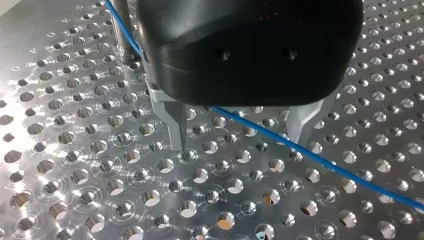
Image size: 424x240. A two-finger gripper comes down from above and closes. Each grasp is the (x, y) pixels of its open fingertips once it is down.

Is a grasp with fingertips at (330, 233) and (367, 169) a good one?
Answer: No

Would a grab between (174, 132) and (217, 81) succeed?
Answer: No

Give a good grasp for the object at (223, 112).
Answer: [[250, 168], [292, 110]]

